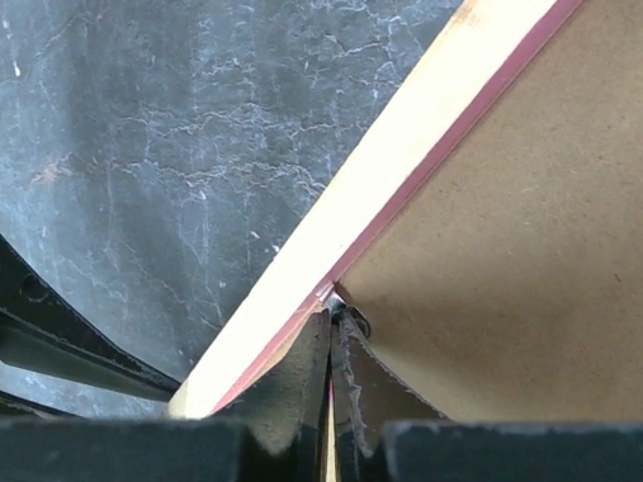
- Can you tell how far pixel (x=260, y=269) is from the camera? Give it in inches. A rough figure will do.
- Depth: 7 in.
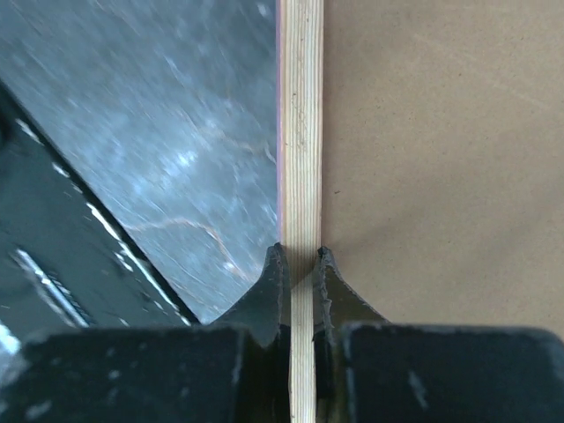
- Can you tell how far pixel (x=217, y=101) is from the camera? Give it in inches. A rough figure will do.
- Depth: 9 in.
